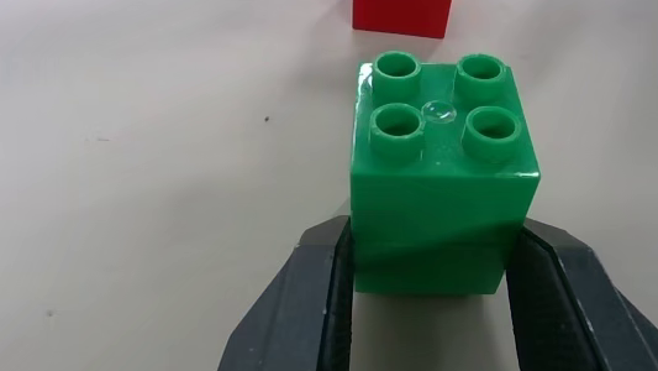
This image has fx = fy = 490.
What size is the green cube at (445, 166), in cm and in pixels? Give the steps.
Real span: about 4.6 cm
Edges: (445, 64), (445, 293)
Span in the image = 293 - 64 = 229 px
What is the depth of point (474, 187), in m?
0.080
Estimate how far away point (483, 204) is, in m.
0.082
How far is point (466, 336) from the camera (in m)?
0.102
